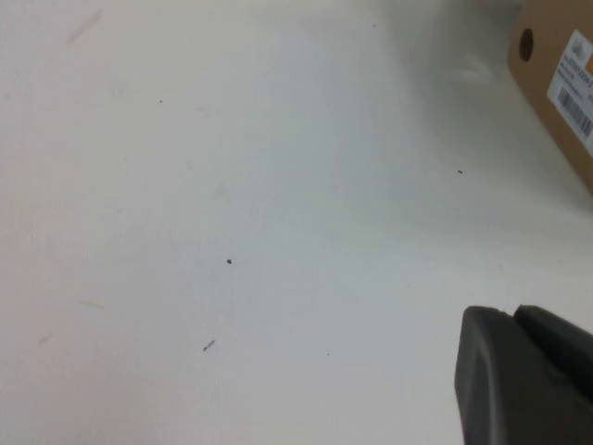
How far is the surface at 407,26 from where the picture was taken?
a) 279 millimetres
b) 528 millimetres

b) 528 millimetres

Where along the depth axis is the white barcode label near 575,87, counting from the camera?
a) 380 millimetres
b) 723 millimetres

a) 380 millimetres

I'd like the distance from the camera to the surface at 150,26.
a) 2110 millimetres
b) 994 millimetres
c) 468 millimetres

c) 468 millimetres

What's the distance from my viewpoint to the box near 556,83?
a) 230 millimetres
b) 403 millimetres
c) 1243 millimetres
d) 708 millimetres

b) 403 millimetres

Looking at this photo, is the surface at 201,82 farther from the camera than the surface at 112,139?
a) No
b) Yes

b) Yes

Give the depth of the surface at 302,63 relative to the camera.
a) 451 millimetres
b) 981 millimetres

a) 451 millimetres

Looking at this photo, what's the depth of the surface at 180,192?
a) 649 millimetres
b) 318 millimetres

b) 318 millimetres

